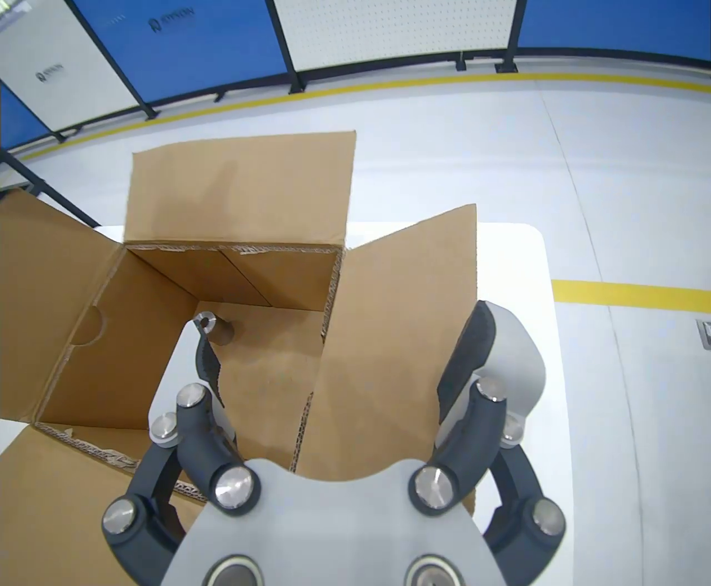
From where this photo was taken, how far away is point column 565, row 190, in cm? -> Estimated at 118.2 cm.
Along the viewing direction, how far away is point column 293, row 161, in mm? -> Estimated at 283 mm.
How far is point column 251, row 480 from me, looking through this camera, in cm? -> Around 5.5 cm.
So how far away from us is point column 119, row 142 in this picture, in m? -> Approximately 2.227 m.
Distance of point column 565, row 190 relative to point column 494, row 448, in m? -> About 1.578 m apart.
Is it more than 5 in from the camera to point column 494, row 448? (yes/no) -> no
